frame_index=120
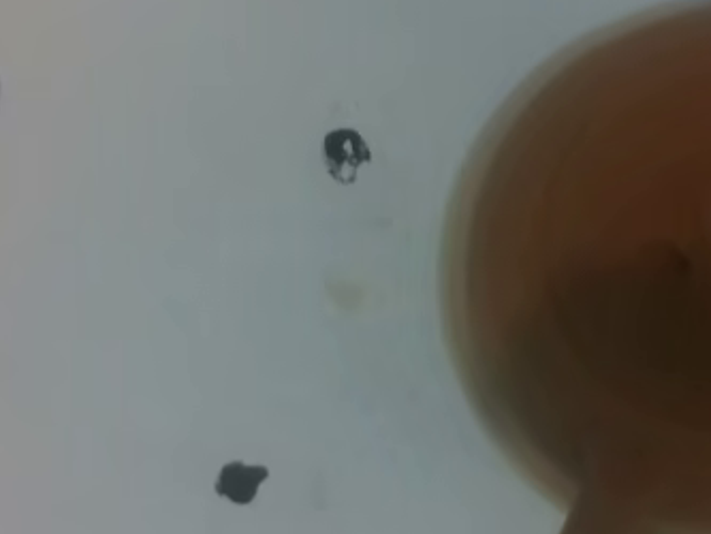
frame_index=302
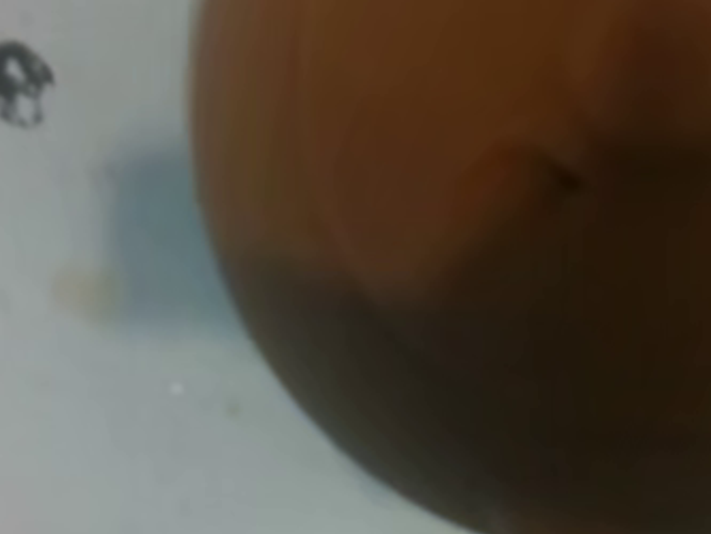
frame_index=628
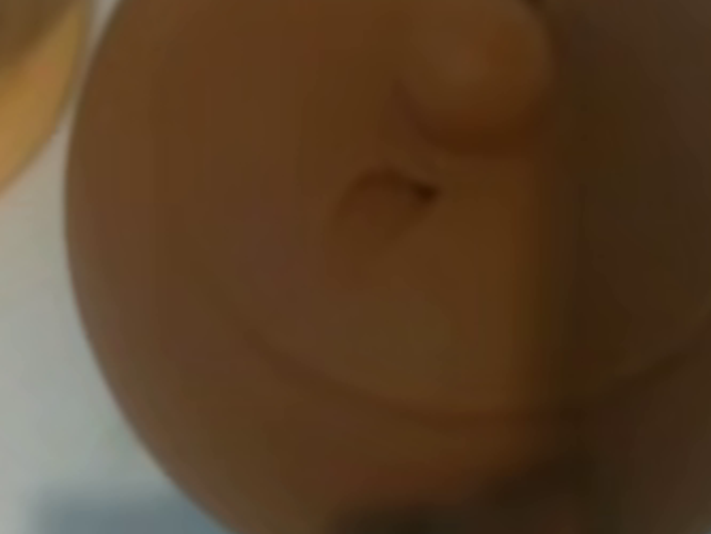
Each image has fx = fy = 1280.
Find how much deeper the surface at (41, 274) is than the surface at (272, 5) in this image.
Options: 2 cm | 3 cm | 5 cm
3 cm
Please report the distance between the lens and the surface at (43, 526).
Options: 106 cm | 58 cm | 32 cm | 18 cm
18 cm
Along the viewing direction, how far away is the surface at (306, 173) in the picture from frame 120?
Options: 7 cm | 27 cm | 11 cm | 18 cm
27 cm
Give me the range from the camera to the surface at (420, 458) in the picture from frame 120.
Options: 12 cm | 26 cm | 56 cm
26 cm
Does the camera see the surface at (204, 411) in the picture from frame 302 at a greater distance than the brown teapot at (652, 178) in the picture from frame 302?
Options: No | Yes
Yes
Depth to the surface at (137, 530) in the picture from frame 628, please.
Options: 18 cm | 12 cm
18 cm
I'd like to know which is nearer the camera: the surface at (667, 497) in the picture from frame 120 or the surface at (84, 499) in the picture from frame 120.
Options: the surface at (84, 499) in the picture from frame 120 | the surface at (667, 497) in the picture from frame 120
the surface at (667, 497) in the picture from frame 120
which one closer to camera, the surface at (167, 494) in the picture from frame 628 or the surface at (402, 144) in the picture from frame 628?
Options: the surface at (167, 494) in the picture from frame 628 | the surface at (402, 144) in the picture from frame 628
the surface at (402, 144) in the picture from frame 628
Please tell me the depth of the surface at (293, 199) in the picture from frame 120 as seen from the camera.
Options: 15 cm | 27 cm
27 cm
